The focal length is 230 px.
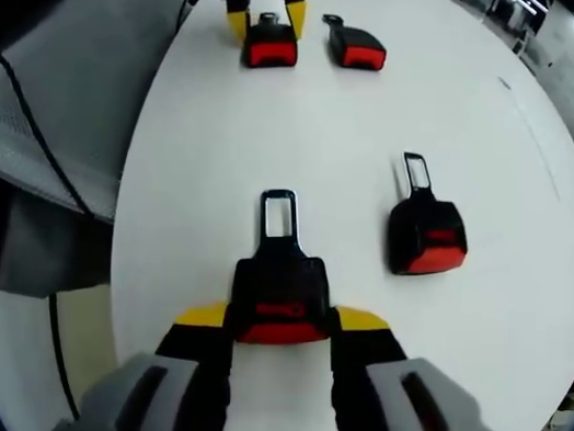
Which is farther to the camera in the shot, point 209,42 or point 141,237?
point 209,42

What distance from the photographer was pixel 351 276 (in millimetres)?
141

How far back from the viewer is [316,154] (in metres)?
0.17

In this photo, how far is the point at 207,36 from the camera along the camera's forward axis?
23.0 centimetres

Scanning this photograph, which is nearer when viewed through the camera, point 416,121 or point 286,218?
point 286,218

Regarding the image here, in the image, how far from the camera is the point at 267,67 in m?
0.20

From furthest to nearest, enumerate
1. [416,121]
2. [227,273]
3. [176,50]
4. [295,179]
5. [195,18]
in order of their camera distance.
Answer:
[195,18] > [176,50] > [416,121] > [295,179] > [227,273]

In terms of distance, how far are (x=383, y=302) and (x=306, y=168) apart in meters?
0.11

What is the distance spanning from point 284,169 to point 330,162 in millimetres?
35

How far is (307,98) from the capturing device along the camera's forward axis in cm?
18.8

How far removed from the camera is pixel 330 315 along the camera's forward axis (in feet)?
0.35

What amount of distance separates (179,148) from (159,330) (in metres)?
0.14

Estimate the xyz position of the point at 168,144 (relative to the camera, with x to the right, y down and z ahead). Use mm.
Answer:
(-98, -59, 168)

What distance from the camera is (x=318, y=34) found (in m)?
0.23

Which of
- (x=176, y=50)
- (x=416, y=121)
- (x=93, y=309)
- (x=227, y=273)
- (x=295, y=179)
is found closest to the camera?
(x=227, y=273)

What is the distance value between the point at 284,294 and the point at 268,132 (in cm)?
12.2

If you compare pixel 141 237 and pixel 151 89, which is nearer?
pixel 141 237

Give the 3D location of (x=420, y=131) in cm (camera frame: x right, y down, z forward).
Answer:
(12.7, -7.8, 18.3)

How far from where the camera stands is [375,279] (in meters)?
0.14

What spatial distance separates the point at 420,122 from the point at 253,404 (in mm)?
269

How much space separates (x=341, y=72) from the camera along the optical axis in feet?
0.67

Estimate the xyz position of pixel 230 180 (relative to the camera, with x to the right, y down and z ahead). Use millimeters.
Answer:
(-40, -25, 159)

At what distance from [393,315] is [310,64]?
24.1 centimetres
